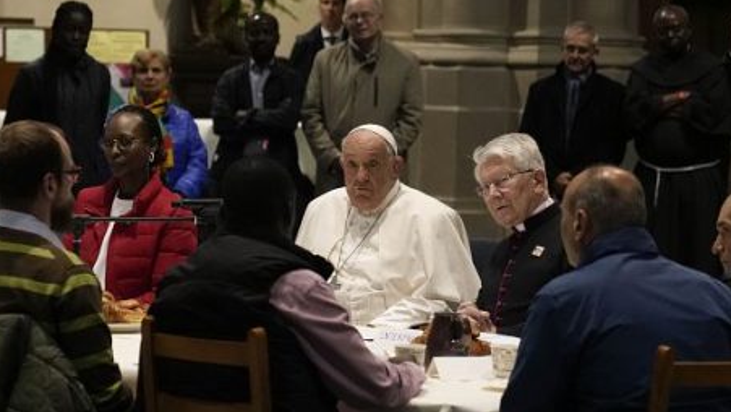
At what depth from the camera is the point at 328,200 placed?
7.89m

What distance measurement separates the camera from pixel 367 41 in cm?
1124

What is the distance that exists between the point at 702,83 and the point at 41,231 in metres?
5.42

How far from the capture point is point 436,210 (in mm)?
7603

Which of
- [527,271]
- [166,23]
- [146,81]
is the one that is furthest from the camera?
[166,23]

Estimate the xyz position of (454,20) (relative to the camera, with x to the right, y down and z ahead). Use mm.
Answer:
(451, -941, 13373)

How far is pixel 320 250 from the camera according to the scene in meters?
7.86

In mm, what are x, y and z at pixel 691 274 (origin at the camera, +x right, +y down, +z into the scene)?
(715, 152, 5813)

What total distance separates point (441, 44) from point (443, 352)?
23.0 ft

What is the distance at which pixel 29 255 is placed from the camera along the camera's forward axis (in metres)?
5.97

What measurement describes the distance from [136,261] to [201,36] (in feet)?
25.6

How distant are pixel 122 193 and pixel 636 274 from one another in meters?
2.50

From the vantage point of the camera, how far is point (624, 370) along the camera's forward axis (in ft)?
18.4

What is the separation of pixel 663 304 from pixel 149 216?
2.36 metres

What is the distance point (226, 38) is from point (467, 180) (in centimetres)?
250

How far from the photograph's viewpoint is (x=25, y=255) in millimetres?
5972

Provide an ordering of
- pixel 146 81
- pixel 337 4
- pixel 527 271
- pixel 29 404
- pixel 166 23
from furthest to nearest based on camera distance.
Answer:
1. pixel 166 23
2. pixel 337 4
3. pixel 146 81
4. pixel 527 271
5. pixel 29 404

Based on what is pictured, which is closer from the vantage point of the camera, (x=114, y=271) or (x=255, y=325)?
(x=255, y=325)

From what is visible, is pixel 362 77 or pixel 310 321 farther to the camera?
pixel 362 77

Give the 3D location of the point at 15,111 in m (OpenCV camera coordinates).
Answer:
(-1.40, -0.38, 10.45)

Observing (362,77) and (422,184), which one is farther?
(422,184)

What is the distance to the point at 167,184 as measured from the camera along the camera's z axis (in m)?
10.4

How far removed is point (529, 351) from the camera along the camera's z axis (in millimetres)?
5625
